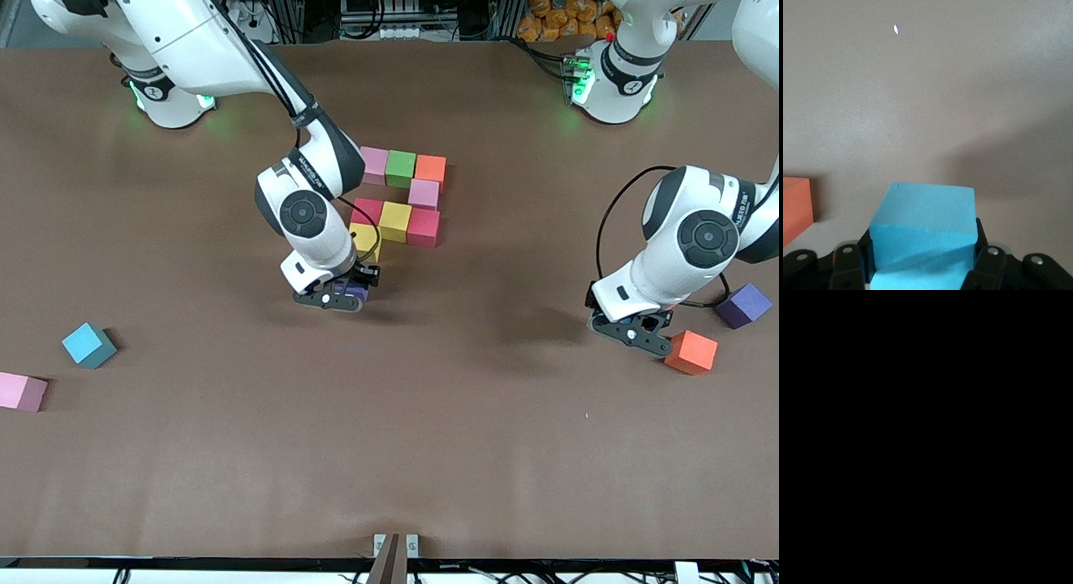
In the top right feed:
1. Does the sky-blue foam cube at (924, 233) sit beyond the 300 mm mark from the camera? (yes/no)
no
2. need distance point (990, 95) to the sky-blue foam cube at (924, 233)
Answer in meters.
0.17 m
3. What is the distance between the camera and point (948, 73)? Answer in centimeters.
25 cm
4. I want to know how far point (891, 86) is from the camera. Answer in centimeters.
26 cm
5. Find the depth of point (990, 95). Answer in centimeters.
25 cm
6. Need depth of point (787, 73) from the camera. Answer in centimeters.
27 cm
